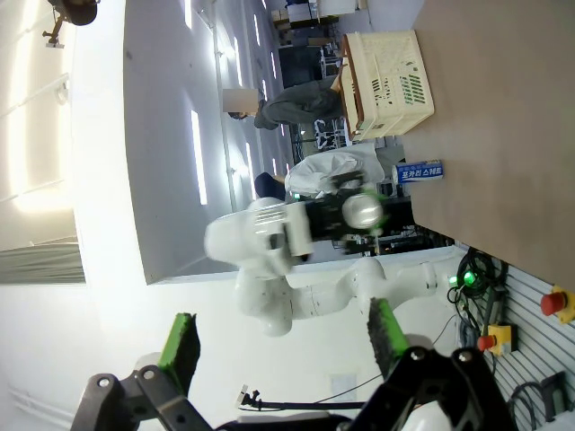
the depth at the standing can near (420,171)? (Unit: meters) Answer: About 0.797 m
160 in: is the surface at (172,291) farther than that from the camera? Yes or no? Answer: No
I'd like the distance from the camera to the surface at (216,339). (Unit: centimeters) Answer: About 203.1 cm
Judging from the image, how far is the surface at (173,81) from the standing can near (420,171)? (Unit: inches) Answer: About 104.2 in
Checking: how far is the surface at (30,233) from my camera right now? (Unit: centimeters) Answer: About 291.4 cm
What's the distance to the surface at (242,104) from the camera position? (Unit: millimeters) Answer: About 2048 mm
